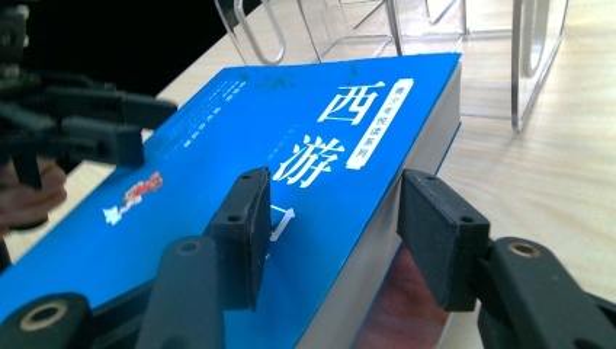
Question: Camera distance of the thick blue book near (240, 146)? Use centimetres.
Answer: around 16.1 cm

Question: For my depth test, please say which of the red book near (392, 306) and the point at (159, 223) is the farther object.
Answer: the red book near (392, 306)

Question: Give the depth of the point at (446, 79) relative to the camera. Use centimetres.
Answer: around 12.8 cm

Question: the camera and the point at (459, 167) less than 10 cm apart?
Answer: nope

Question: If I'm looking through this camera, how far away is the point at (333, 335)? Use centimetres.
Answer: around 8.3 cm

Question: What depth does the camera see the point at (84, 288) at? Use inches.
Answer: around 4.6 in

